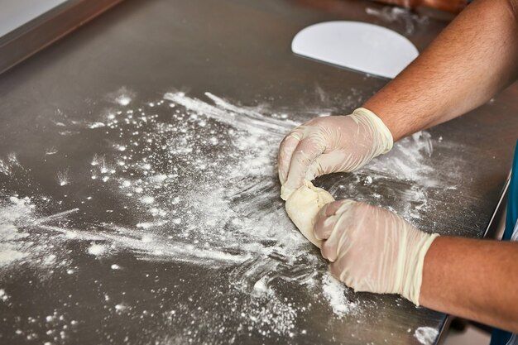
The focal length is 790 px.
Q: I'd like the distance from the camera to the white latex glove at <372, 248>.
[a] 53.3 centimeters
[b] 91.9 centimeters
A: [b]
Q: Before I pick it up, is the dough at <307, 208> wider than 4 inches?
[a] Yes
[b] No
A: [b]
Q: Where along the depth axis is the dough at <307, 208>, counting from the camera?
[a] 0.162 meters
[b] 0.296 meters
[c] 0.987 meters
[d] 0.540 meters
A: [c]
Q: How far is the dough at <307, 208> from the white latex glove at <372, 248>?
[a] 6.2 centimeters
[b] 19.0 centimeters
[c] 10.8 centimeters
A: [c]
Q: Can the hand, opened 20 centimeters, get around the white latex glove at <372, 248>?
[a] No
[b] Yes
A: [b]
